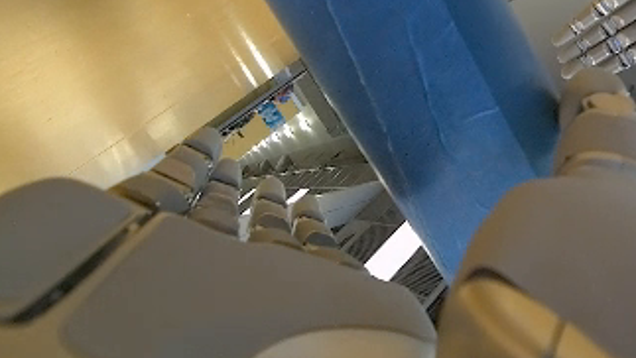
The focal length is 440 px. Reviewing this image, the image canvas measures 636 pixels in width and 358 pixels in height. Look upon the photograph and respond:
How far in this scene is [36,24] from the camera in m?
0.186

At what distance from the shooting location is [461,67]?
122 millimetres

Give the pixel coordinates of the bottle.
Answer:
(373,34)

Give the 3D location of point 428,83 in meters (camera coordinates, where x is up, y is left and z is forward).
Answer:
(0.026, -0.033, 0.125)

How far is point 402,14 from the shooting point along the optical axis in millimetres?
119

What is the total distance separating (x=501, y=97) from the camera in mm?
123

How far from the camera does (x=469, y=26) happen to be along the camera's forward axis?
0.392ft

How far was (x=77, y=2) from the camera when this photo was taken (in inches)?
7.42

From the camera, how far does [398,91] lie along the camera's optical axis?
0.420ft

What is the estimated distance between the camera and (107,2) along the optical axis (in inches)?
8.08
